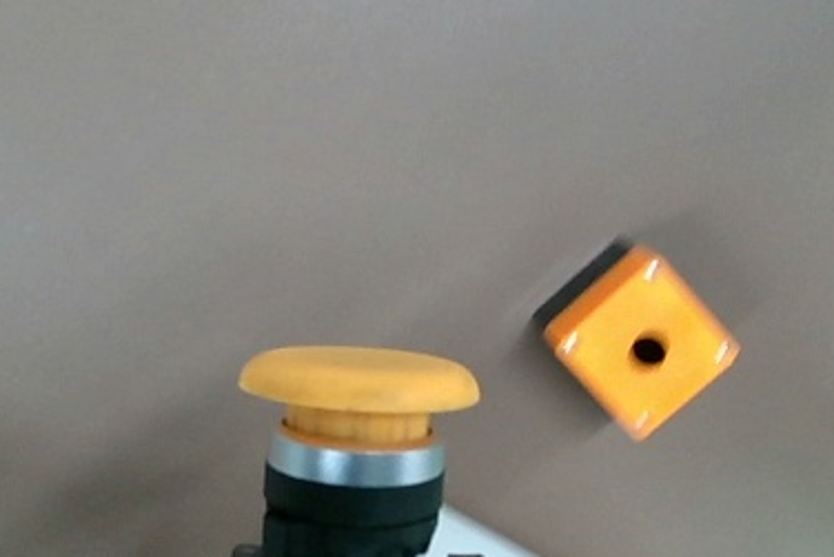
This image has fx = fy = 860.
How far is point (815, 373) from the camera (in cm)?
56.2
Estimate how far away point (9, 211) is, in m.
0.498
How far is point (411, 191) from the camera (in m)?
0.512
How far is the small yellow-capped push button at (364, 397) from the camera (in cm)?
13.8
